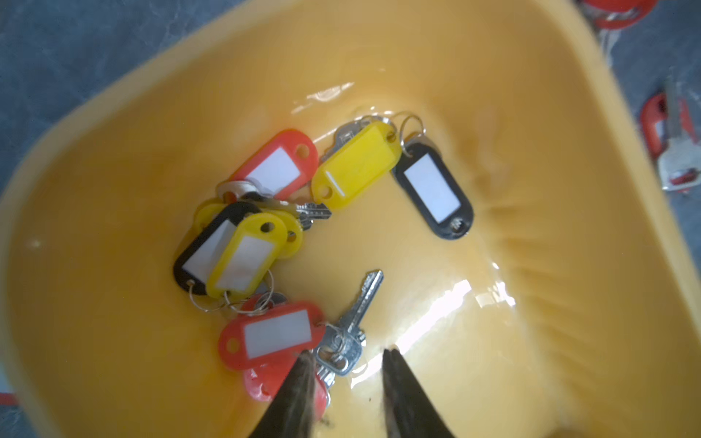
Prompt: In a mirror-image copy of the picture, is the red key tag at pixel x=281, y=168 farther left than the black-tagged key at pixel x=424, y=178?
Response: no

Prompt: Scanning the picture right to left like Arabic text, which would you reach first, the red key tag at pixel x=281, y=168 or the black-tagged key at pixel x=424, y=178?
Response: the black-tagged key

